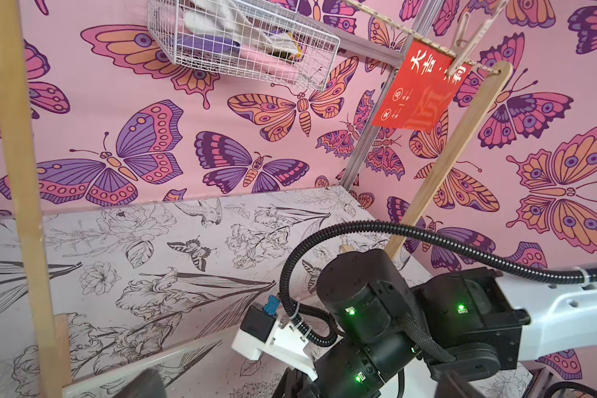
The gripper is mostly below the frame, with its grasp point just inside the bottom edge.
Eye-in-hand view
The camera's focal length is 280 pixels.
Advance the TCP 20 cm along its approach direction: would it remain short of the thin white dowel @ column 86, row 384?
No
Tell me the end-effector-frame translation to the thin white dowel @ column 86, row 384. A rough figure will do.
Move the gripper 26 cm to the left, 23 cm down and 16 cm forward.
